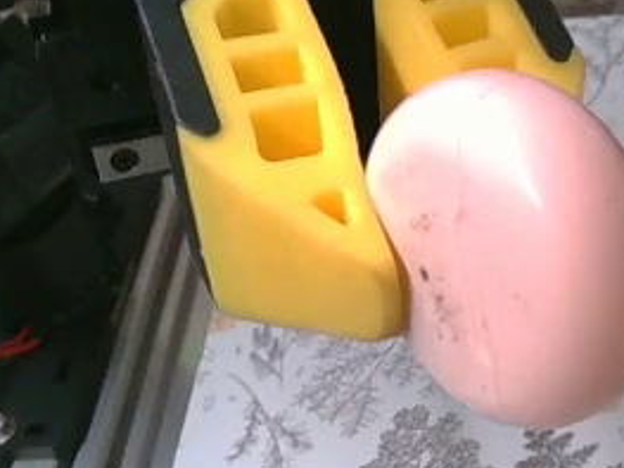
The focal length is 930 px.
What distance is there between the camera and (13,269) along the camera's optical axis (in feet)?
1.499

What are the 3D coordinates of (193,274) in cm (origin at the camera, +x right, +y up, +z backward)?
(-6.3, -2.3, -52.0)

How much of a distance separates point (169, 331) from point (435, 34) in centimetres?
36.1

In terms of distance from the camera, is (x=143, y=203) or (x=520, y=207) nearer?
(x=520, y=207)

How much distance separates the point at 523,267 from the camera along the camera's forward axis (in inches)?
4.27

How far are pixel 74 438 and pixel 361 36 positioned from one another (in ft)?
1.019

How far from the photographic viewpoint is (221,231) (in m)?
0.140

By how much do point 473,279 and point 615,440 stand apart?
0.299 meters

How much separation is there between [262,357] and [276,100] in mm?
328

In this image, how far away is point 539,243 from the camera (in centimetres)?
10.6

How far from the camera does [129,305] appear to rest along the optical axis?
504 millimetres

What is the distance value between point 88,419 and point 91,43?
0.303 meters

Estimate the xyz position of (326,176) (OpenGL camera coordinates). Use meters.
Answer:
(0.002, 0.008, -0.133)

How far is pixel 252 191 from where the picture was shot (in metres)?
0.132

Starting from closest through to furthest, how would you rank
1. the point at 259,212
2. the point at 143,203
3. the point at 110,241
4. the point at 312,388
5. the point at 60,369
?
the point at 259,212 < the point at 312,388 < the point at 60,369 < the point at 110,241 < the point at 143,203

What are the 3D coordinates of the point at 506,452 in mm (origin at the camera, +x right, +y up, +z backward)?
(84, -94, -389)

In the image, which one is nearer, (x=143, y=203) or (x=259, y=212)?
(x=259, y=212)

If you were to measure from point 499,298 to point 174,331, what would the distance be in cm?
38.9

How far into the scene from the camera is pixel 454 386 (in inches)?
4.97

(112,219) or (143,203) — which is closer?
(112,219)

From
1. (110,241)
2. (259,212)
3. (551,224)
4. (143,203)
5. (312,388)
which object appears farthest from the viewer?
(143,203)

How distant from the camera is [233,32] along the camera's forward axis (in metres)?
0.154

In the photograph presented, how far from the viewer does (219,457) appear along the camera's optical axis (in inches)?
16.50
